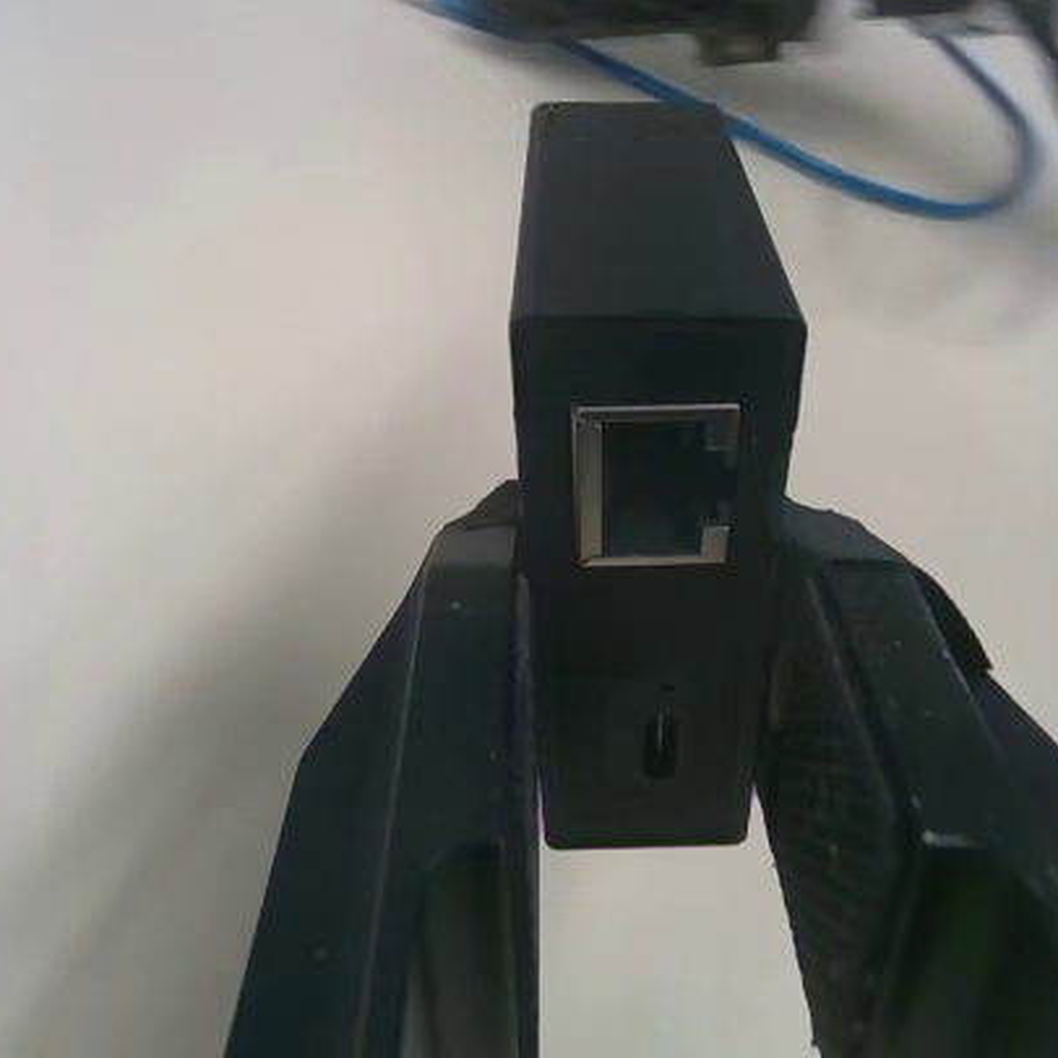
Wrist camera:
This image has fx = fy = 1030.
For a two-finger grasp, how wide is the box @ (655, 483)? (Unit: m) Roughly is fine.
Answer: roughly 0.02 m
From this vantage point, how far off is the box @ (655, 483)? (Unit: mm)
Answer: roughly 74 mm
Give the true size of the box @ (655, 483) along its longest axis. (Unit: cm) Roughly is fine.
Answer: roughly 7 cm
